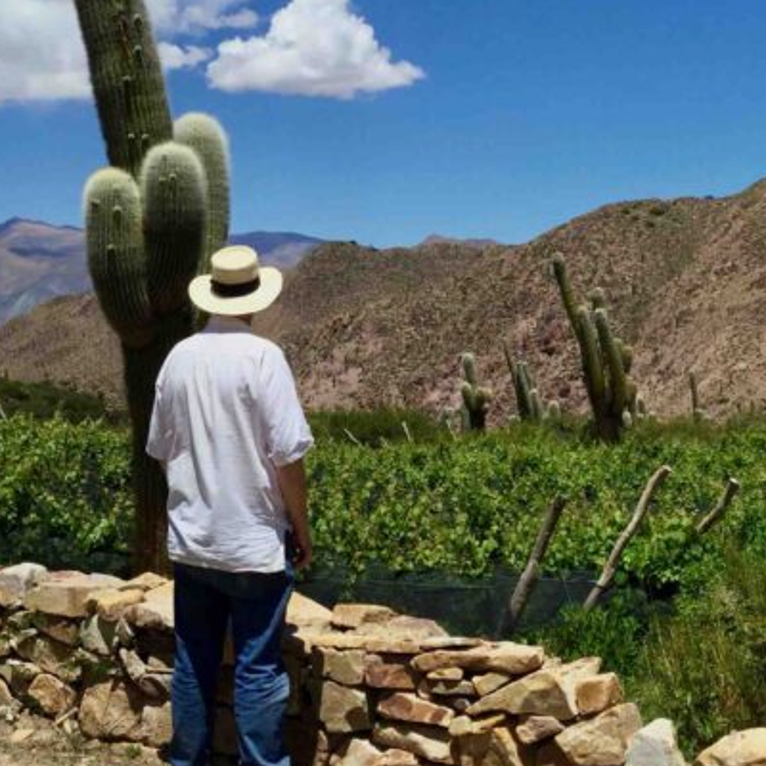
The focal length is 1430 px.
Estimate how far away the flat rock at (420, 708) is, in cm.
534.8
